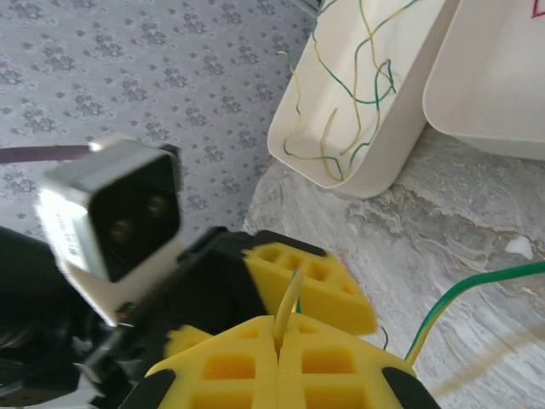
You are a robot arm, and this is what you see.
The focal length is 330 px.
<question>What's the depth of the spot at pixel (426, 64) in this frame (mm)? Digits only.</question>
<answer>349</answer>
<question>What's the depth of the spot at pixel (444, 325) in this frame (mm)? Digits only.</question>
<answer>323</answer>
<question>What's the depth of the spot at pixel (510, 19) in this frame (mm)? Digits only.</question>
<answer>337</answer>
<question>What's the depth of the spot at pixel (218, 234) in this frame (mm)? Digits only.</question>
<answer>185</answer>
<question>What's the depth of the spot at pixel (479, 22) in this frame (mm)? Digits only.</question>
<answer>325</answer>
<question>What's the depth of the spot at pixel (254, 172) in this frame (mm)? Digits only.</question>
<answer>805</answer>
